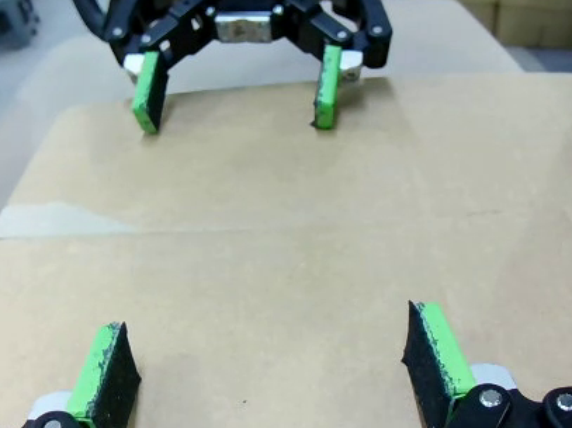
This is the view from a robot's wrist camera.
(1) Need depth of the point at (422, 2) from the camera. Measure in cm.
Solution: 68.7 cm
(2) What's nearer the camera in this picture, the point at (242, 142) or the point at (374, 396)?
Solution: The point at (374, 396)
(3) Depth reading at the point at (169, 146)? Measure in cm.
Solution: 24.7 cm
